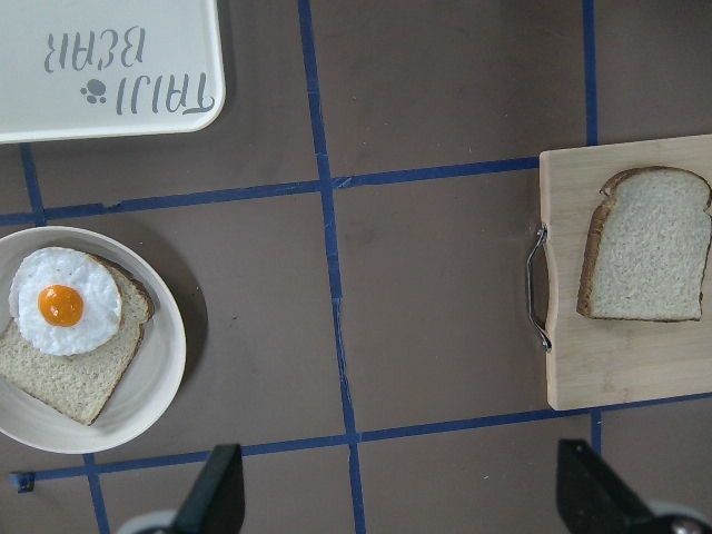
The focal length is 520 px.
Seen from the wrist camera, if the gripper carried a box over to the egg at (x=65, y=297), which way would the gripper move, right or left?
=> left
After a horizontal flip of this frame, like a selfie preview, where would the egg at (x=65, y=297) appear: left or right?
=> right
